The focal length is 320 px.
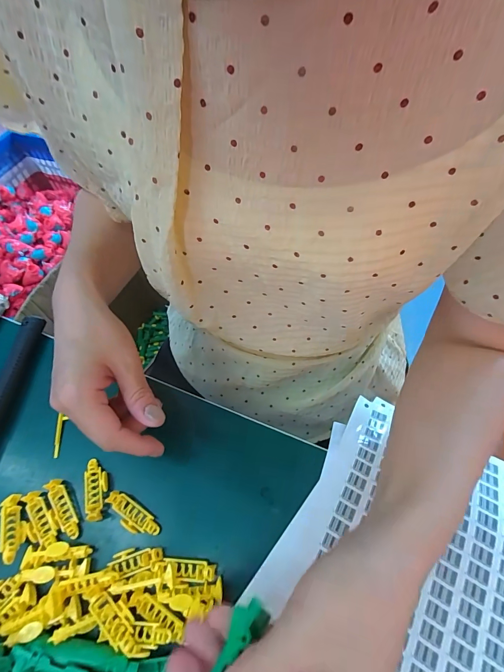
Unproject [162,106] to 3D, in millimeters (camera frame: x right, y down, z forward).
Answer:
(-41, -106, 147)

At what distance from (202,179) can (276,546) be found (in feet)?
0.886

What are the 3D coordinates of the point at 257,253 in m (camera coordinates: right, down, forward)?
(0.004, -0.053, 0.201)

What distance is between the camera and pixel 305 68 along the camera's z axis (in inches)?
5.16

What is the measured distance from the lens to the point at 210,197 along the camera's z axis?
0.183 meters

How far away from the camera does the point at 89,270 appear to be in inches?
10.29

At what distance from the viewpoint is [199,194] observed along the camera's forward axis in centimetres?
18.4

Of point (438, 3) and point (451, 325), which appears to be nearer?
point (438, 3)

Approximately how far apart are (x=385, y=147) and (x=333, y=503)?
25.6 centimetres

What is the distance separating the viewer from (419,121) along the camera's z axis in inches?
5.55

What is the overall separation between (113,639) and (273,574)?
0.115 meters

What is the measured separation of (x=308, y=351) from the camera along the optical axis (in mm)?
301

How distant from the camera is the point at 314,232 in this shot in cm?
18.2

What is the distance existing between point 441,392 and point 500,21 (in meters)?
0.201

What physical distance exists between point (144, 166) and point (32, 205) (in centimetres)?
123.3

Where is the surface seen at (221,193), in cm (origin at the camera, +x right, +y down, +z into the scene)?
(-1.7, -8.1, 18.0)

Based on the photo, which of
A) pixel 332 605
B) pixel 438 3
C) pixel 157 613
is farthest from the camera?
pixel 157 613

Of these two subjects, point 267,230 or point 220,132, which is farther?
point 267,230

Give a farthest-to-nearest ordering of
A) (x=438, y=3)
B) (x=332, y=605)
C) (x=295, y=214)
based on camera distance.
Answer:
(x=295, y=214) → (x=332, y=605) → (x=438, y=3)

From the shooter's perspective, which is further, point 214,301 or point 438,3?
point 214,301

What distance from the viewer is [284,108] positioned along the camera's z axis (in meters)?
0.142

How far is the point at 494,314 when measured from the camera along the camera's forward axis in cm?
21.0

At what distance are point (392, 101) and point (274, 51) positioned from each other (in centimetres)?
5.4
